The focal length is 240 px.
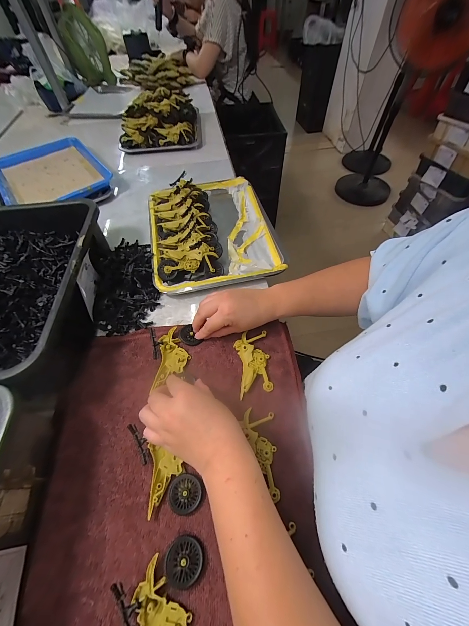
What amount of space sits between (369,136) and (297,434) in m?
2.819

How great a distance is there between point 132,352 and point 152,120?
0.780 meters

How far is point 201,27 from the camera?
1.480 metres

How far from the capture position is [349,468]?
20.5cm

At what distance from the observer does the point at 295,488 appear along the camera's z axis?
279 mm

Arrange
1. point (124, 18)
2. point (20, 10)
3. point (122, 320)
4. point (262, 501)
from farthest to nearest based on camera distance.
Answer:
1. point (124, 18)
2. point (20, 10)
3. point (122, 320)
4. point (262, 501)

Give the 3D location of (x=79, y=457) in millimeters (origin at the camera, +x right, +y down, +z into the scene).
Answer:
(-193, 180, 302)

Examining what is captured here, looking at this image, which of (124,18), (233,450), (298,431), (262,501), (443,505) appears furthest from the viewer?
(124,18)

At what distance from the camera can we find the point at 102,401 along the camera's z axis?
1.114ft

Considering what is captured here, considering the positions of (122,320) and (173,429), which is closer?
(173,429)

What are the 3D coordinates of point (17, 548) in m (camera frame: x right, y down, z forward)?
(-0.216, 0.235, 0.242)

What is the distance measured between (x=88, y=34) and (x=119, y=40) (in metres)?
0.888

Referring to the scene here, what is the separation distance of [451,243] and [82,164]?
900mm

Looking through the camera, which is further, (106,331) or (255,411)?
(106,331)

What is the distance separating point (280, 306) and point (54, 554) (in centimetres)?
38.1

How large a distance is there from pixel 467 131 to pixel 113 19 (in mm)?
2397

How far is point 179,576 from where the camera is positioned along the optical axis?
0.237 m

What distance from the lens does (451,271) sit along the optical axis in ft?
0.687

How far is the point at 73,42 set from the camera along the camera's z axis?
1111 millimetres

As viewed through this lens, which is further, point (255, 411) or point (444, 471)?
point (255, 411)

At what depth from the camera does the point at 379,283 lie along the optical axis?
0.320 meters

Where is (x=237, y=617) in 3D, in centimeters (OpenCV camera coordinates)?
(0.2, 22.2, 17.6)

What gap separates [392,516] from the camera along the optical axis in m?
0.165
